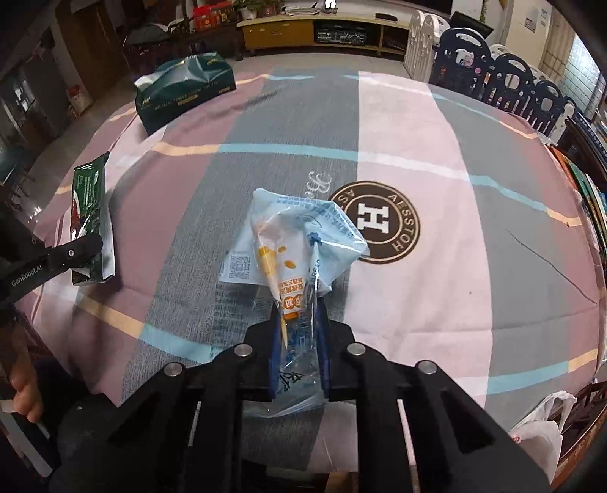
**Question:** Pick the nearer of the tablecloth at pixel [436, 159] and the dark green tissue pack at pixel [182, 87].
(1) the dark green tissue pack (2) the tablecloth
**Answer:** 2

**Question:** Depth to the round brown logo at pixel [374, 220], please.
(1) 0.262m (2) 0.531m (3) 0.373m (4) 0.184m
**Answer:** 4

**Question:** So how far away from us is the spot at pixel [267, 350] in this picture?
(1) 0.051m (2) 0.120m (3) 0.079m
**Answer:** 3

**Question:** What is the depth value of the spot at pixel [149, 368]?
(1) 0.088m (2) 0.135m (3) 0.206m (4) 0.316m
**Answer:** 2

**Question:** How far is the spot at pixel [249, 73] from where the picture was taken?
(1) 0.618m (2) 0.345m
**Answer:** 2

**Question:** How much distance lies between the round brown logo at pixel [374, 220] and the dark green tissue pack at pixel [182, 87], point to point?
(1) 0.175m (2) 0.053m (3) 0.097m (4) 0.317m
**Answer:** 4

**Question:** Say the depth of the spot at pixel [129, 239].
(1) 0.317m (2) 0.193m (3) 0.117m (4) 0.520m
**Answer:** 2

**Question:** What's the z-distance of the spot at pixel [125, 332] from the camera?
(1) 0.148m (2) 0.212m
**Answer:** 1

